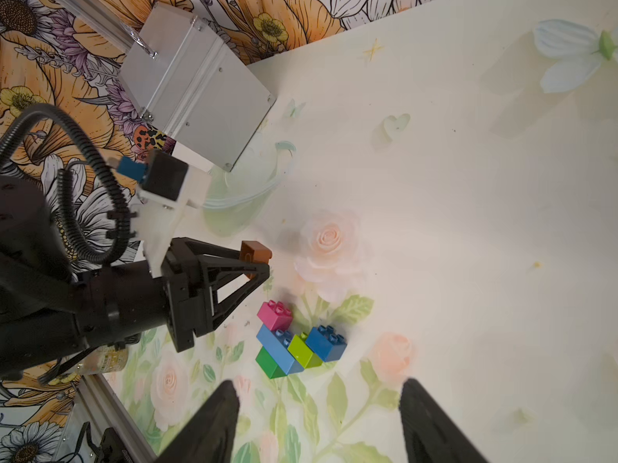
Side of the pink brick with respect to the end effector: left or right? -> Left, I think.
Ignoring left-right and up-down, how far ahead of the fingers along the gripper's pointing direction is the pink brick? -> Roughly 190 mm.
